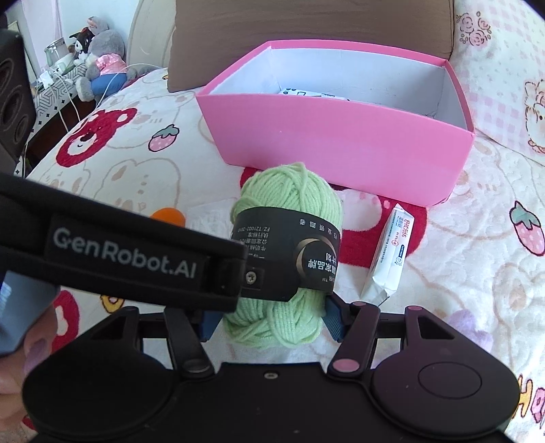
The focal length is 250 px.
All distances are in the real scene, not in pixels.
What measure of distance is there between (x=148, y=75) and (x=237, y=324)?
2.761 ft

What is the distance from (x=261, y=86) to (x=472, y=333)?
0.412m

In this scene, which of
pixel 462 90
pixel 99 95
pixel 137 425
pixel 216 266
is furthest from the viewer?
pixel 99 95

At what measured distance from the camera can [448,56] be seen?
0.284m

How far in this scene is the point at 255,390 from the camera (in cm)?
5.0

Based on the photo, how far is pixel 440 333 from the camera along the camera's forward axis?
0.213ft

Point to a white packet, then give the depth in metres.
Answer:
(391, 252), 0.183 metres

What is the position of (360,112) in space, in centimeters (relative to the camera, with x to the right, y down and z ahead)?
(7.5, -10.2, 18.4)

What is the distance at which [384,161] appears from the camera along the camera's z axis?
21.6cm

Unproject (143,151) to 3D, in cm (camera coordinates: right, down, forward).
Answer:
(-22.3, -14.9, 39.2)

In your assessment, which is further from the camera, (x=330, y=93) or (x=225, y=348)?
(x=330, y=93)

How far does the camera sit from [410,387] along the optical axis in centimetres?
4.4

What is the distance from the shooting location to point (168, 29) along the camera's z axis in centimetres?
60.5

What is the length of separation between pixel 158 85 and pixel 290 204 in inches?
25.74

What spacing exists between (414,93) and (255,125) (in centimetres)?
26.2

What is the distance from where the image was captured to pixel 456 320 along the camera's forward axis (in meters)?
0.148

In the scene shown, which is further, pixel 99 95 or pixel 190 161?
pixel 99 95

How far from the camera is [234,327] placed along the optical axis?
0.128 m
